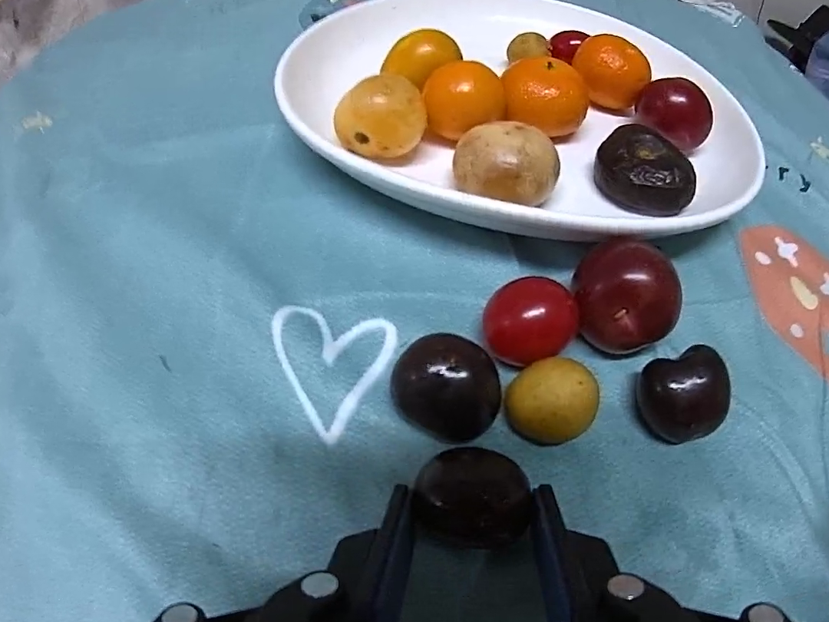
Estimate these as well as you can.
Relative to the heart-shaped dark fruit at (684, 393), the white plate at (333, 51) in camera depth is farther.
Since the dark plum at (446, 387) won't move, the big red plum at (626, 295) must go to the left in the image to meet it.
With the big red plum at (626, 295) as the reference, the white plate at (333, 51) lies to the left in the picture.
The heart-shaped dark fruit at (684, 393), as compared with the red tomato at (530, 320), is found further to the right in the image.
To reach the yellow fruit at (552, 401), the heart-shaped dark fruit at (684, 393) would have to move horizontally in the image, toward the left.
